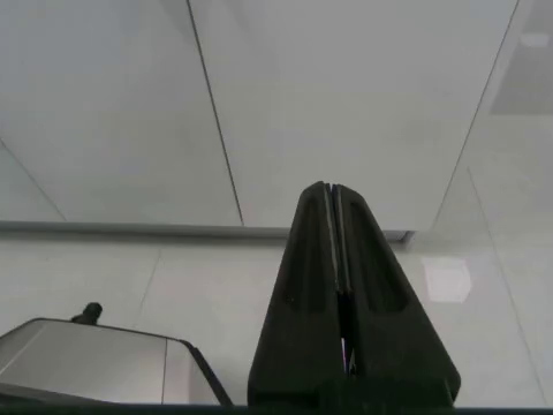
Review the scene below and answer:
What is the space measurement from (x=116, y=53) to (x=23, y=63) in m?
0.14

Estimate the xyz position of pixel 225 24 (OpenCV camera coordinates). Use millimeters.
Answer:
(-64, -229, 475)

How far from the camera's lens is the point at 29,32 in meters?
0.52

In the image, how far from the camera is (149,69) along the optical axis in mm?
536

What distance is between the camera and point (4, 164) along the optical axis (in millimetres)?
723

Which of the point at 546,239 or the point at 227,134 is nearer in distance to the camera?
the point at 227,134

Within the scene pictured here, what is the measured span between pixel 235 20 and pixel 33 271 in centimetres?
76.8

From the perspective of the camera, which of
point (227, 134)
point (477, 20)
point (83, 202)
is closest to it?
point (477, 20)

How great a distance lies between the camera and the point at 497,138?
40.79 inches

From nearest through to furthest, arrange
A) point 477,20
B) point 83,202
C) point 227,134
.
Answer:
point 477,20
point 227,134
point 83,202

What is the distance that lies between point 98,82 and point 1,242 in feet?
2.09

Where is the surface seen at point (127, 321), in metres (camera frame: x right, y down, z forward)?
(-0.308, 0.236, 0.801)

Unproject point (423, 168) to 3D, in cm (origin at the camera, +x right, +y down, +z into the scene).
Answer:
(24.6, -6.5, 61.5)

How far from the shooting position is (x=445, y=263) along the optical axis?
81.1cm

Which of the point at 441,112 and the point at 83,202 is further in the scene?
the point at 83,202

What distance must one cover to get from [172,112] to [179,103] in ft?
0.07

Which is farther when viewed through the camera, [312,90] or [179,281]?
[179,281]

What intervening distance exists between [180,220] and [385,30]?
1.754ft

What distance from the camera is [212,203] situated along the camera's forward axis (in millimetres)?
740

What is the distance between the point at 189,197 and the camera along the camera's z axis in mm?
733

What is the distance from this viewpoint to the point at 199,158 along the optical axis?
0.65 m

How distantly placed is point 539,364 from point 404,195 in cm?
40.6

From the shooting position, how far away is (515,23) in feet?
1.39
